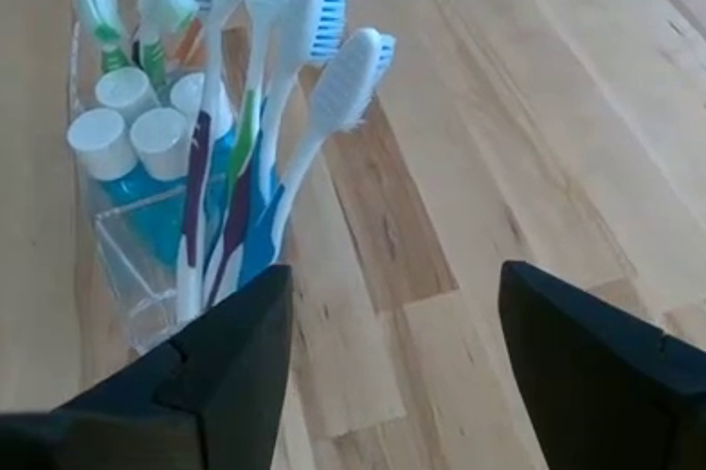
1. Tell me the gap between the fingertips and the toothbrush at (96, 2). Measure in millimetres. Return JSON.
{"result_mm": 135}
